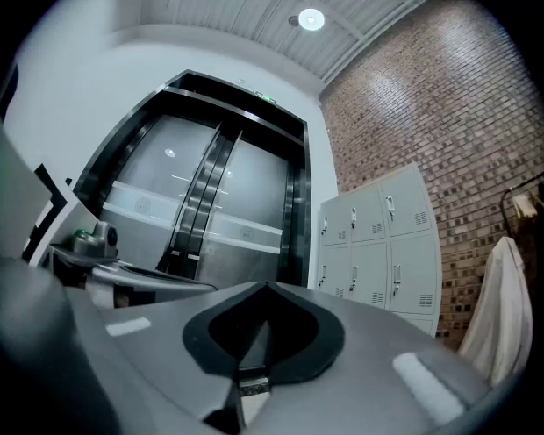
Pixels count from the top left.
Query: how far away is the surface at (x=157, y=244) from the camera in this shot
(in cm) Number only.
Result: 77.2
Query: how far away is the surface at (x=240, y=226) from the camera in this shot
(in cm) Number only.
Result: 114.6
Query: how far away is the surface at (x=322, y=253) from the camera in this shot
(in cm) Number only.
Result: 114.0
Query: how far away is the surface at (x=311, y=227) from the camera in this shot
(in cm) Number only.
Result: 121.3
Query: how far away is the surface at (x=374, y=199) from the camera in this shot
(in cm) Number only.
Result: 82.9
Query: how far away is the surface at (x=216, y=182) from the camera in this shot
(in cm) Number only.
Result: 110.6
